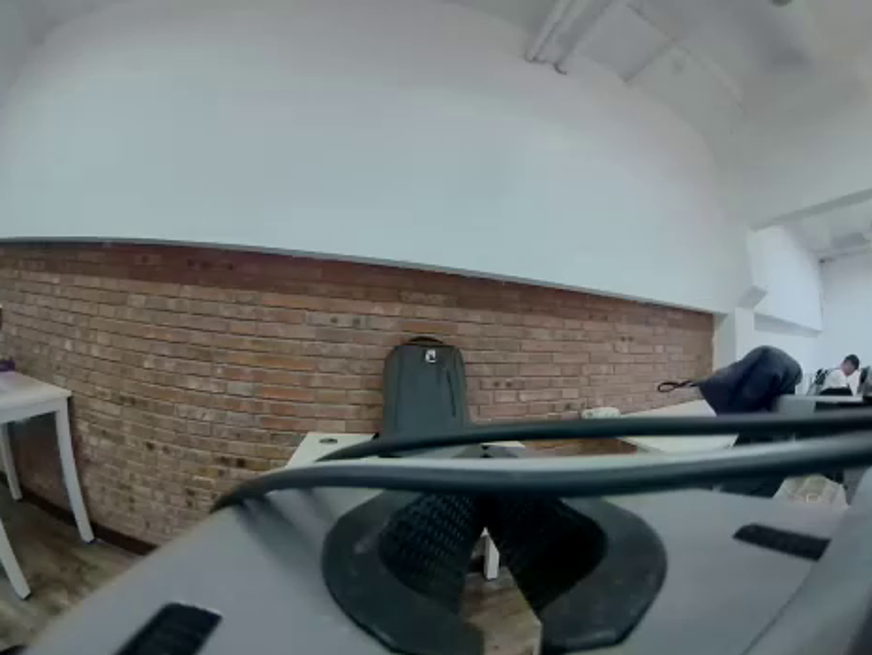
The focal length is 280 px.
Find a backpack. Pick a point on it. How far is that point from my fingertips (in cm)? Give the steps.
Where the fingertips would meet: at (492, 442), depth ≈ 11.0 cm
Backpack: at (426, 389), depth ≈ 92.7 cm
Forward = object depth − fingertip depth = 92.7 − 11.0 = 81.7 cm
Right of the fingertips ≈ -16.5 cm
Down from the fingertips ≈ 20.6 cm
Straight-line distance = √(forward² + right² + down²) = √(81.7² + (-16.5)² + 20.6²) = 85.9 cm
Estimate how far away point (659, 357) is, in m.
1.573
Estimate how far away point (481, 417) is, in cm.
117.8
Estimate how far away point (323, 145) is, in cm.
89.6
